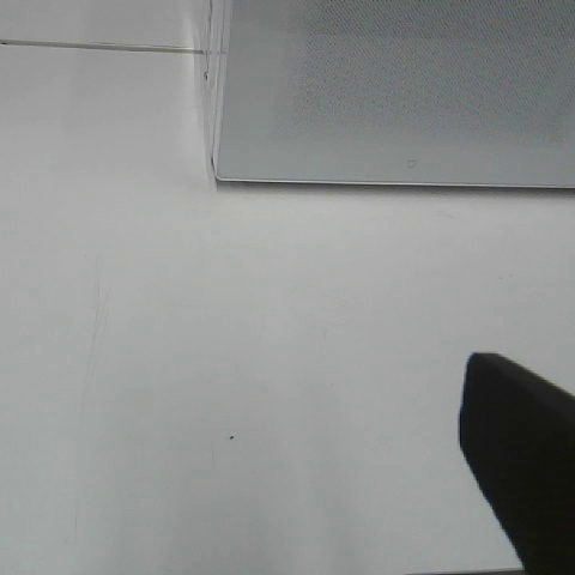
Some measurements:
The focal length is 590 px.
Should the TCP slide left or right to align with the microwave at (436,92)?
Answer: right
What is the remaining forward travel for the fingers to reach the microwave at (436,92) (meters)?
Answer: 0.325
